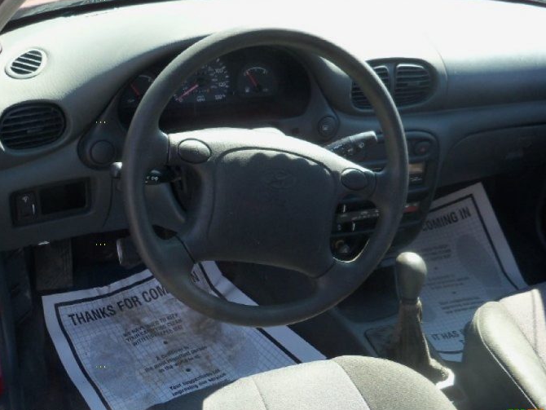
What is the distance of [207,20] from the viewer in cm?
170

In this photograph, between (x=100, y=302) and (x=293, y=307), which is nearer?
(x=293, y=307)

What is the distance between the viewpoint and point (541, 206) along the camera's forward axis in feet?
8.40

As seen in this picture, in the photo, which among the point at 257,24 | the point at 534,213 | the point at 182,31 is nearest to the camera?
the point at 257,24

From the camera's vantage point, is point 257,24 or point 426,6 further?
point 426,6

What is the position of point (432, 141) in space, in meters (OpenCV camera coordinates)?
(0.41, -0.16, 1.99)

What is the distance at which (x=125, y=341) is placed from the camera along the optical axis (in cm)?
201

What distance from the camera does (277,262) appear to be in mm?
1357

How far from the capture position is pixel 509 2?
2295 mm

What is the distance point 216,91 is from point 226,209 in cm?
49

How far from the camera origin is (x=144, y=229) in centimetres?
124

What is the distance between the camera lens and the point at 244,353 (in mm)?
2033

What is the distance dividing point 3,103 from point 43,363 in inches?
28.8

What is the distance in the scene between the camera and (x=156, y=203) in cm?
142

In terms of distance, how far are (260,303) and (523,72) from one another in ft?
3.15

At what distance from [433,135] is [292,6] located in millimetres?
488

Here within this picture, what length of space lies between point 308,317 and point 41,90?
2.33ft

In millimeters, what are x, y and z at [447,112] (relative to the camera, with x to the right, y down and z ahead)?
(455, -240, 2020)

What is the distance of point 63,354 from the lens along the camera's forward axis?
6.38 ft

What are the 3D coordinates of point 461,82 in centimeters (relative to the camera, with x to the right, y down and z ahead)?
(48, -31, 199)

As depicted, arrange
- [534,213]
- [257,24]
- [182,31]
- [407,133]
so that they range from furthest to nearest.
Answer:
[534,213], [407,133], [182,31], [257,24]

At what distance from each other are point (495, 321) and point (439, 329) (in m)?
0.70

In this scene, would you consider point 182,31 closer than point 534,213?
Yes
